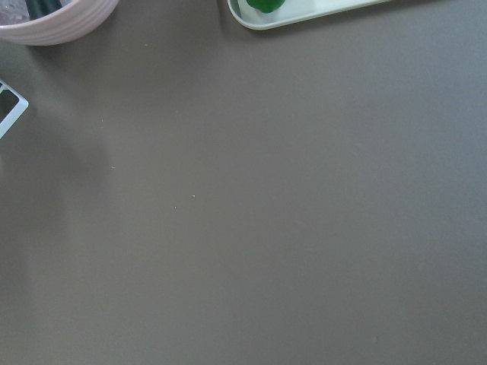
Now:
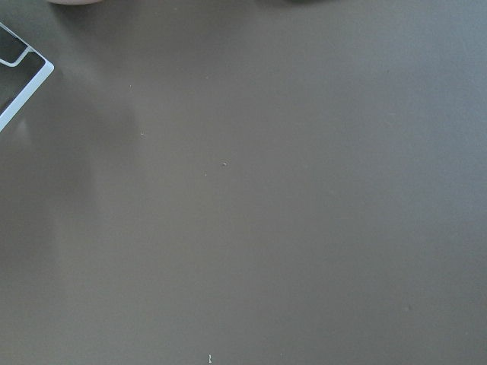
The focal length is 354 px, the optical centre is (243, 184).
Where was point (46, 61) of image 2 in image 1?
[21, 98]
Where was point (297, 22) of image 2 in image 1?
[264, 55]
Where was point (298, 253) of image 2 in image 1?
[266, 284]
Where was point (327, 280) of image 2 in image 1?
[295, 311]
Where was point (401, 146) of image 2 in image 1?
[368, 176]
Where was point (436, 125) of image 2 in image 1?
[402, 155]
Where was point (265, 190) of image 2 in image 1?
[233, 221]
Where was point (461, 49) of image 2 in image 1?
[427, 78]
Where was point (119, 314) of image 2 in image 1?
[90, 346]
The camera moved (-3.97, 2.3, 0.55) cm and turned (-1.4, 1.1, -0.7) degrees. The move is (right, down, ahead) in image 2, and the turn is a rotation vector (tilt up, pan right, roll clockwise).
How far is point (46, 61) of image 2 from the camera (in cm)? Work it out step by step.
In image 1: (21, 98)
Lens distortion: small
With the camera's turn undone = (21, 98) rotated by (1.4, -1.1, 0.7) degrees = (11, 85)
Disparity in x = 11 - 46 = -35 px
Pixels from centre = 11 - 243 = -232 px
Depth = (focal length * move right - pixels from centre * move ahead) / disparity = (354 * (-3.97) - (-232) * 0.55) / (-35) = (-1405.38 - (-127.6)) / (-35) = -1277.78 / (-35) = 36.5 cm
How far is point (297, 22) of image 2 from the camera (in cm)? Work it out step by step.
In image 1: (264, 55)
Lens distortion: small
With the camera's turn undone = (264, 55) rotated by (1.4, -1.1, 0.7) degrees = (259, 45)
Disparity in x = 259 - 297 = -38 px
Pixels from centre = 259 - 243 = 16 px
Depth = (focal length * move right - pixels from centre * move ahead) / disparity = (354 * (-3.97) - 16 * 0.55) / (-38) = (-1405.38 - 8.8) / (-38) = -1414.18 / (-38) = 37.2 cm
